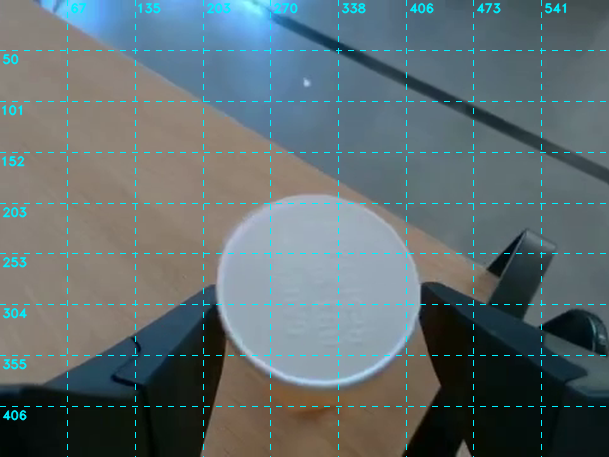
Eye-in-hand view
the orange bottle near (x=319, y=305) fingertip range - 2.6 centimeters.
